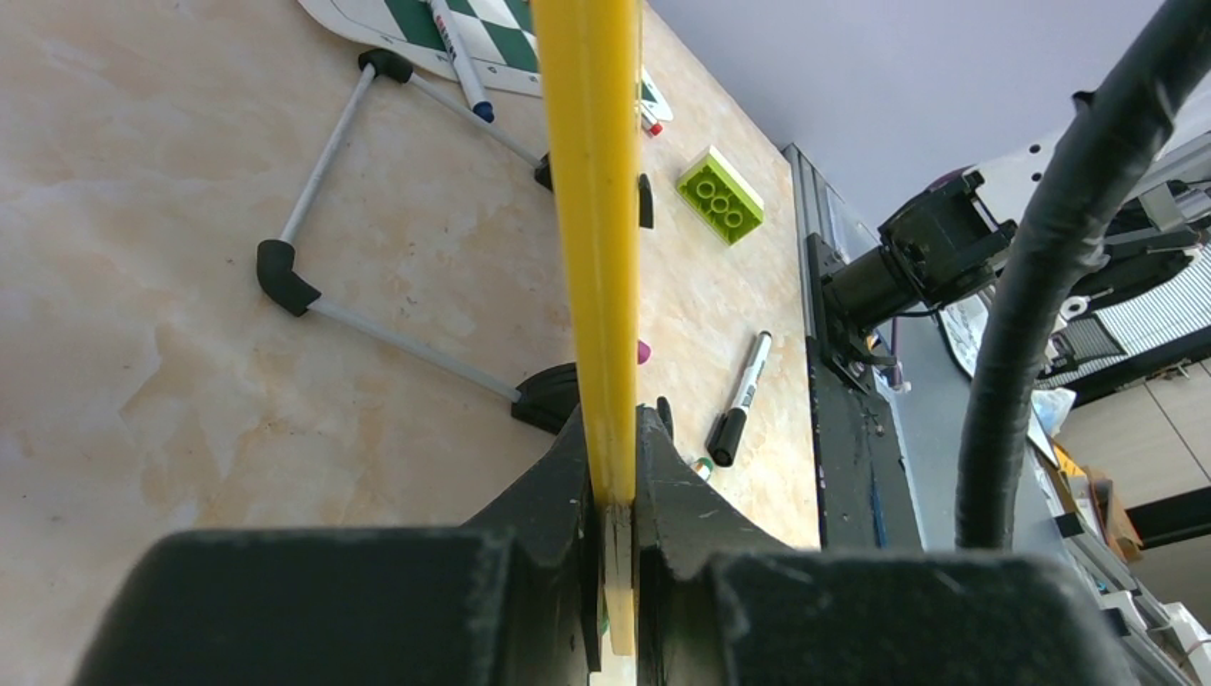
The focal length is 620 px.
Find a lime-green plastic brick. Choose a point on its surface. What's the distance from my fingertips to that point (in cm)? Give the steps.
Where the fingertips would meet: pixel (615, 423), depth ≈ 14.9 cm
Lime-green plastic brick: pixel (717, 192), depth ≈ 46.9 cm
Ahead = object depth - fingertip depth = 46.9 - 14.9 = 32.0 cm
Right of the fingertips ≈ 7.7 cm
Down from the fingertips ≈ -13.4 cm
Total distance = sqrt(ahead^2 + right^2 + down^2) = sqrt(32.0^2 + 7.7^2 + (-13.4)^2) = 35.5 cm
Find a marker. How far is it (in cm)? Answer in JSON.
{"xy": [469, 75], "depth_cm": 32.3}
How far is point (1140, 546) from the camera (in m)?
3.505
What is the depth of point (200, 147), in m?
0.202
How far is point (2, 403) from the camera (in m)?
0.137
